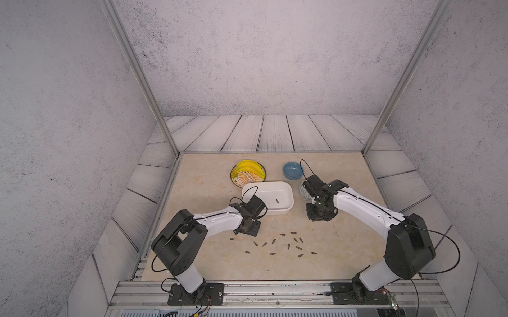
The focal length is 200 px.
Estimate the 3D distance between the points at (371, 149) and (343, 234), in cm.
60.5
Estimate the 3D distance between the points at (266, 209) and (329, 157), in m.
0.637
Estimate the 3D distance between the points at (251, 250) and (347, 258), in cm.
39.9
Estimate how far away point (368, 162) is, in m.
1.244
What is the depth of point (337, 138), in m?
1.203
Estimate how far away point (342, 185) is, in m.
0.625
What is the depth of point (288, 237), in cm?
89.4
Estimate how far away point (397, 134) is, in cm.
98.9
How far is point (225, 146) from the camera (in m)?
1.243
